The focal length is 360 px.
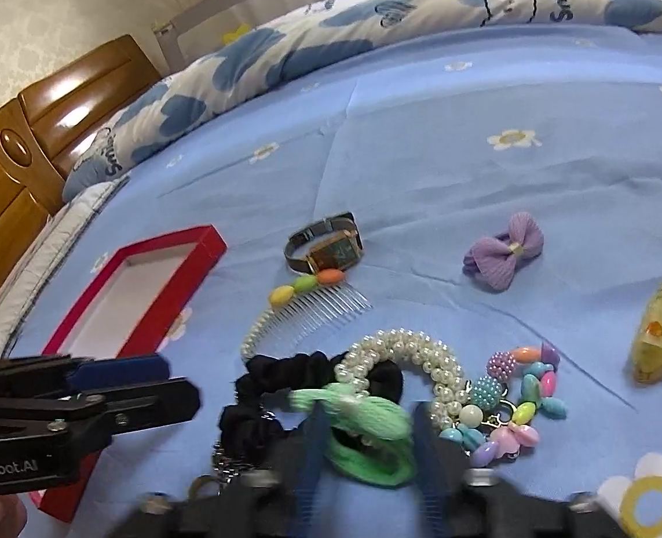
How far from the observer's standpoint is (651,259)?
14.2 centimetres

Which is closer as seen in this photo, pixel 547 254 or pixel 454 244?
pixel 547 254

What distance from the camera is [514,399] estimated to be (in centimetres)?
12.7

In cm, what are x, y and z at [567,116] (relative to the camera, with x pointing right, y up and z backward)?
(23.3, 16.8, -28.4)

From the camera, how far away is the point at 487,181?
24.8 cm

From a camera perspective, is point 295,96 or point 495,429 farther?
point 295,96

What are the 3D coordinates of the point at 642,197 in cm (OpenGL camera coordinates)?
(21.3, 6.0, -17.6)

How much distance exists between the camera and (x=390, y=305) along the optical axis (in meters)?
0.199

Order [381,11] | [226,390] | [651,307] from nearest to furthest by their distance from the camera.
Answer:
1. [651,307]
2. [226,390]
3. [381,11]

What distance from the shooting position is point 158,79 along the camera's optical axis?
1506 mm

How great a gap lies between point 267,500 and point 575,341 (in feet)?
0.478

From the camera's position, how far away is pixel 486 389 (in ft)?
0.406

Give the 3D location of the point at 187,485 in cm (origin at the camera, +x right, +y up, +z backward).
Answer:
(-8.2, -11.3, -15.7)

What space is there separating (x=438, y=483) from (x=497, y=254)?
13.7 centimetres

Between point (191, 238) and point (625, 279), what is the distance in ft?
1.197

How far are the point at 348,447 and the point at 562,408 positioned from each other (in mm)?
89

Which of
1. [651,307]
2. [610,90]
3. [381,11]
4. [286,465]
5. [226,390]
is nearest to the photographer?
[286,465]

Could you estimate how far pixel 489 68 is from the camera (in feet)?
1.480

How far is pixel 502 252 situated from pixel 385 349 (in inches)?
3.25

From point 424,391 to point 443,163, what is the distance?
20.9cm

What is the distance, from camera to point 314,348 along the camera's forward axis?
0.198 metres

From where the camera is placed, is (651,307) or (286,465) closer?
(286,465)

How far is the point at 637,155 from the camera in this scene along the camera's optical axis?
8.15 inches
